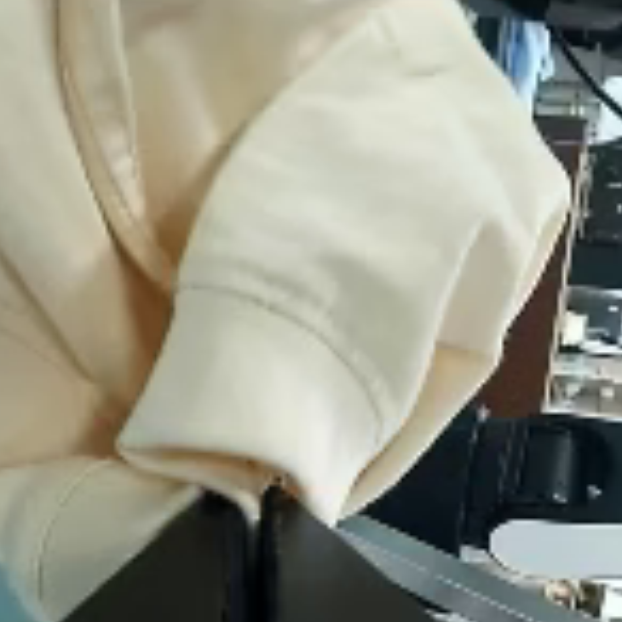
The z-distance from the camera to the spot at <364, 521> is 23 in.
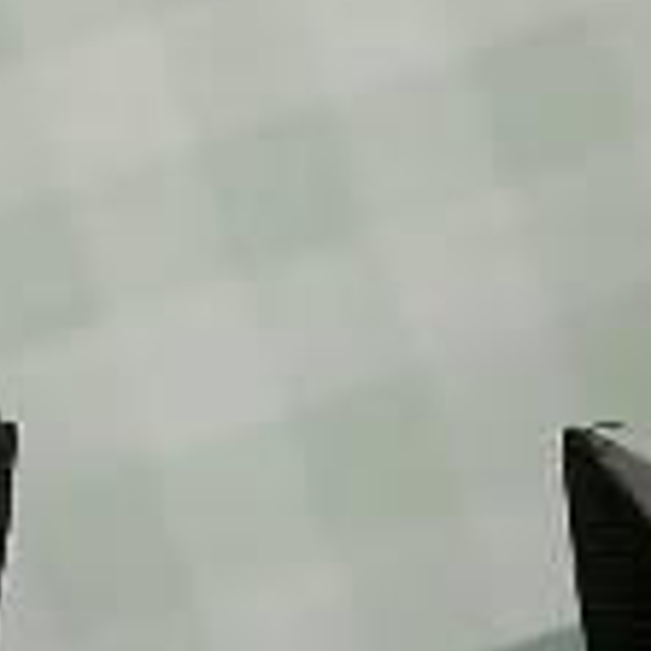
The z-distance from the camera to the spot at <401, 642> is 15 in.
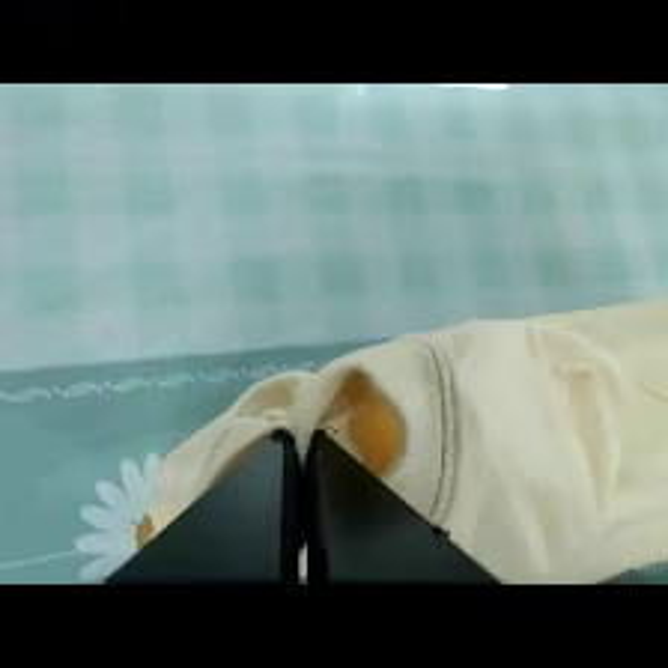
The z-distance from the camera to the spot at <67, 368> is 20 in.
